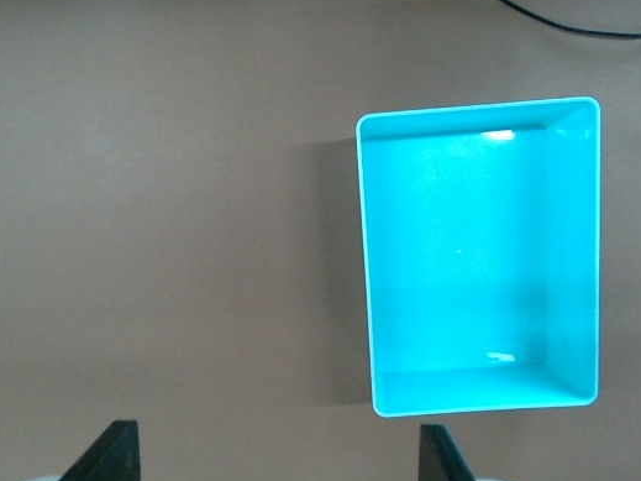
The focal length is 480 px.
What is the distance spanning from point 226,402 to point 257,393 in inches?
1.70

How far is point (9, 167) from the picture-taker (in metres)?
0.598

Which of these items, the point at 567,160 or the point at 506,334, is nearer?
the point at 567,160

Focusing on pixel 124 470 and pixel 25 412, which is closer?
pixel 124 470

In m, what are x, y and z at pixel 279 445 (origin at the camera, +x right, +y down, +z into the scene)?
(-0.054, 0.273, 0.624)

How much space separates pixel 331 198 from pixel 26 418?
50.7 centimetres

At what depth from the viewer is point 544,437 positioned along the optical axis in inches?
24.16

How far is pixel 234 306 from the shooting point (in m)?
0.608

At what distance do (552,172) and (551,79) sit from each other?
0.109 metres

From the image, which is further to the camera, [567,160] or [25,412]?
[25,412]

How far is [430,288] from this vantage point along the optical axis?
59.9cm

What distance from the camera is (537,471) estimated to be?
2.028 feet

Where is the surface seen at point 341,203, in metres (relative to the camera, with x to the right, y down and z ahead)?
(0.026, -0.045, 0.592)

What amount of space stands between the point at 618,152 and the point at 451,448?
0.575 meters

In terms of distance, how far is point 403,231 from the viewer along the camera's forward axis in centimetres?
59.3

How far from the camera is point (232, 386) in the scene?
618mm

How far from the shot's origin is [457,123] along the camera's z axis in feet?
1.754

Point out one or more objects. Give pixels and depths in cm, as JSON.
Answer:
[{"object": "blue box", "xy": [479, 256], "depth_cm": 59.4}]
